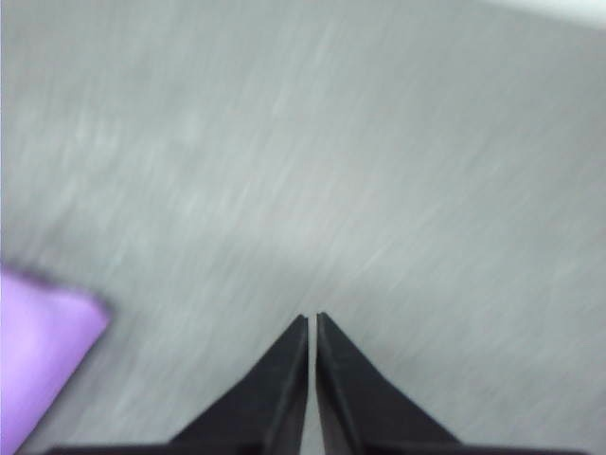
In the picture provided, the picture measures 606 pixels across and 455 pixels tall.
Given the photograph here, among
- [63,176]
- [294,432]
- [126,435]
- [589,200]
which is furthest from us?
[589,200]

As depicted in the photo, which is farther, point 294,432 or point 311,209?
point 311,209

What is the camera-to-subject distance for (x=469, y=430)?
0.267 metres

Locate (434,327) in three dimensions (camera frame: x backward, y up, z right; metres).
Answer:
(-0.303, -0.071, 0.087)

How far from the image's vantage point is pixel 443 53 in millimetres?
484

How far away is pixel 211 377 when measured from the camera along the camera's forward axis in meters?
0.273

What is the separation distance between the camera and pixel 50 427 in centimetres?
25.0

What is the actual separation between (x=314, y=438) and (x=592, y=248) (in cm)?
26.8

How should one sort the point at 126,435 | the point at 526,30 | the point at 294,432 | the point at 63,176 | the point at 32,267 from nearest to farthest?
1. the point at 294,432
2. the point at 126,435
3. the point at 32,267
4. the point at 63,176
5. the point at 526,30

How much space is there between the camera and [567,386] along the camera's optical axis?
0.942ft

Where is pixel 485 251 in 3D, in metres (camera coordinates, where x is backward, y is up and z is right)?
(-0.342, -0.020, 0.138)

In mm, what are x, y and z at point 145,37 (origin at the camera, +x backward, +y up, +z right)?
(-458, 201, -176)

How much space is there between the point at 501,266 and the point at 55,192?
1.168 ft

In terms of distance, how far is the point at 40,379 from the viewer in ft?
0.786

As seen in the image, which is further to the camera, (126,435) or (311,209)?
(311,209)

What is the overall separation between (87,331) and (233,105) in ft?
0.795

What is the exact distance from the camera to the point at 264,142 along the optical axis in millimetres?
389

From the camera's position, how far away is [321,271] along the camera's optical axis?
321mm

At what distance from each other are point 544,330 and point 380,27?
0.373 m

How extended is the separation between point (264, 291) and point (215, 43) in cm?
29.6

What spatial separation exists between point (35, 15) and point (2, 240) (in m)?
0.291

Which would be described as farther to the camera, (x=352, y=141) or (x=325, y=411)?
(x=352, y=141)

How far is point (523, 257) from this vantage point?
341mm
